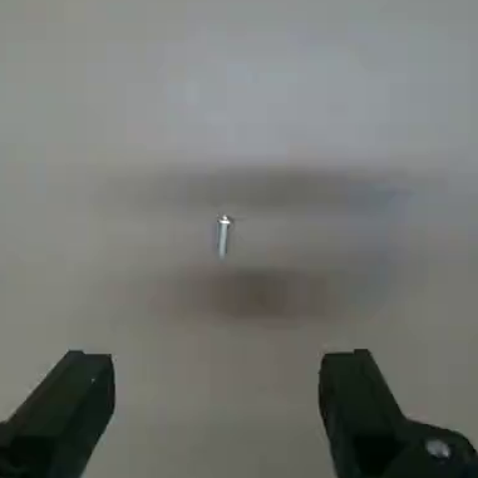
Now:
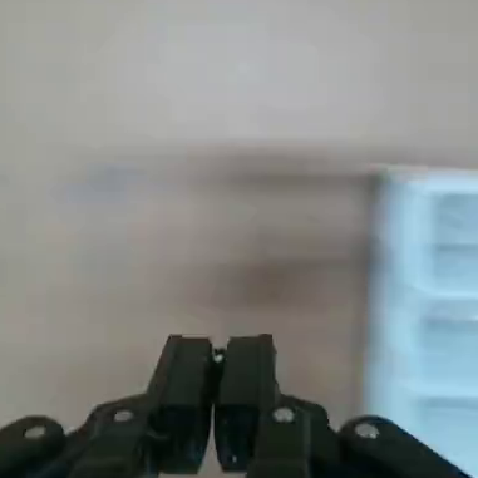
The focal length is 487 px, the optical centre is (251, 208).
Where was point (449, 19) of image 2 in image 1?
out of view
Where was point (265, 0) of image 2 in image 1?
out of view
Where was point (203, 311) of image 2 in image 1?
[468, 325]
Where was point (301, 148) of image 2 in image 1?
out of view
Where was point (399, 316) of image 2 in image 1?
out of view
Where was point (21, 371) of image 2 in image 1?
[281, 391]
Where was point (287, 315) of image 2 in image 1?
out of view
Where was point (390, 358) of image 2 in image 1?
out of view
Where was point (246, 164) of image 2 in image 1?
out of view
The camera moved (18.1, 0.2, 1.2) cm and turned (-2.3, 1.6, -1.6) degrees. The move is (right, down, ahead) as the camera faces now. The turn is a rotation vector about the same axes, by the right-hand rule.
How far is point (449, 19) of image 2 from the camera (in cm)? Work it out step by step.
In image 1: out of view, so can't triangulate
Estimated depth ≈ 31.1 cm
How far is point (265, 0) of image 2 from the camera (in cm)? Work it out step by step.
In image 1: out of view, so can't triangulate
Estimated depth ≈ 31.2 cm
